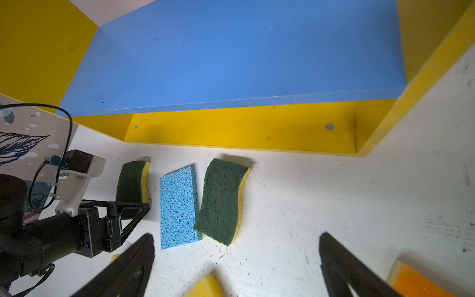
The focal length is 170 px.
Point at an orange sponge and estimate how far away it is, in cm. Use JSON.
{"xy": [408, 282], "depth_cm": 16.1}
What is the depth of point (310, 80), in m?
0.129
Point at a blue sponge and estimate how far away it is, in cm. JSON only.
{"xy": [178, 196], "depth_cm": 30.2}
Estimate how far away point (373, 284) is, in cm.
6.2
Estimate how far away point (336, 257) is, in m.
0.079
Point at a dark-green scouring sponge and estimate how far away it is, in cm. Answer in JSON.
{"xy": [218, 221], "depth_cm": 25.0}
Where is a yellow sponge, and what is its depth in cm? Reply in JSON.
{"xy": [208, 281], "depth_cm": 22.9}
